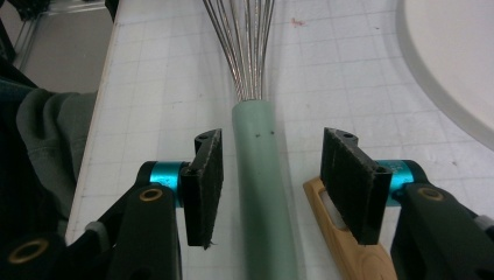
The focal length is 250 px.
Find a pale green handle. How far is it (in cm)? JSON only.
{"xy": [272, 264], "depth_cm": 10.4}
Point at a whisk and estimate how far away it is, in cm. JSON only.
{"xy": [265, 190], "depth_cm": 11.3}
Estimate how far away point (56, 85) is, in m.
1.069
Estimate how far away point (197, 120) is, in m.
0.162
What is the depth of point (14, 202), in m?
0.221
